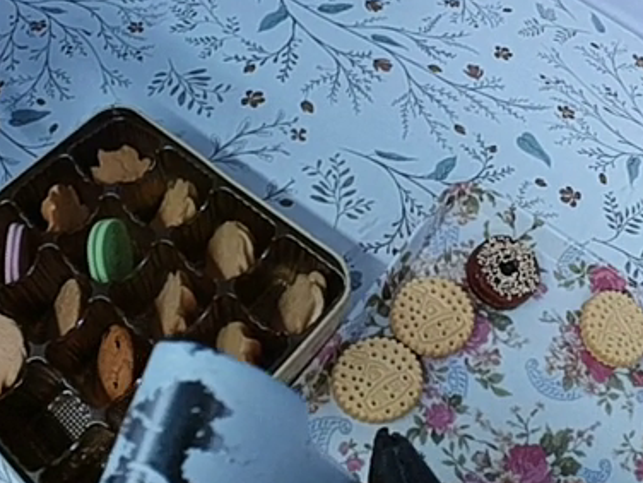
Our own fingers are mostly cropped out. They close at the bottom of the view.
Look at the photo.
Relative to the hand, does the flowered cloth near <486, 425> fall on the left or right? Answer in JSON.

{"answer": "right"}

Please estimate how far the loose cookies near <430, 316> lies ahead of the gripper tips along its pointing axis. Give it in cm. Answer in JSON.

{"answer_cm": 17.7}

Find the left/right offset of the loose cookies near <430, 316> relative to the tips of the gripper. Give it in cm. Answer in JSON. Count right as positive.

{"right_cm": 8.9}

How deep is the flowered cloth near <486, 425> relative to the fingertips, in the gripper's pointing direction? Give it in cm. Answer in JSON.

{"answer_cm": 12.8}

